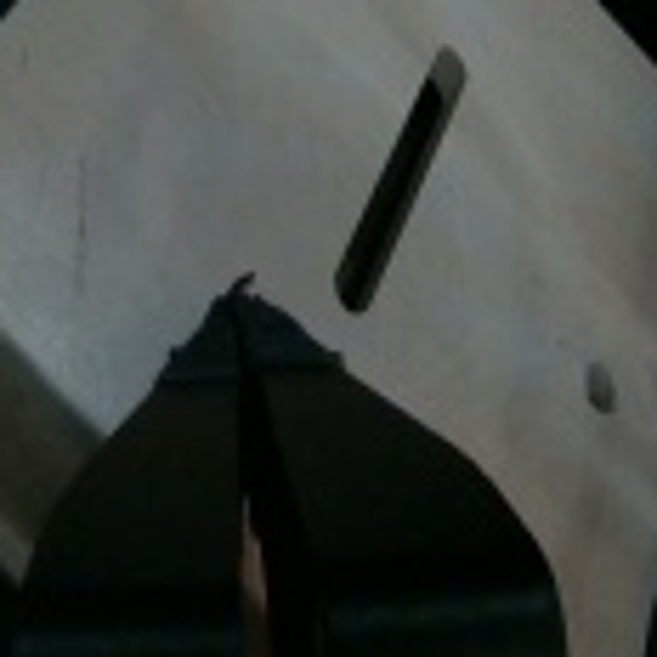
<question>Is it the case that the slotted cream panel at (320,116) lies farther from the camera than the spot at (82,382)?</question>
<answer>Yes.</answer>
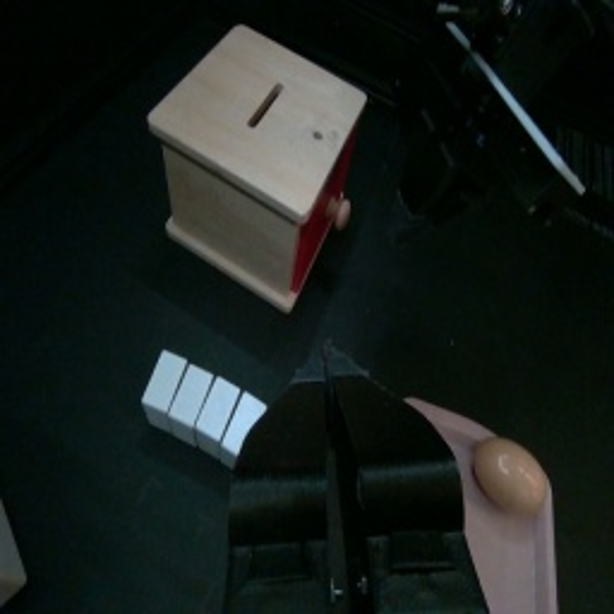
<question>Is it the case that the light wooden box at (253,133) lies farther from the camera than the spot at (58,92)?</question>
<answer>No.</answer>
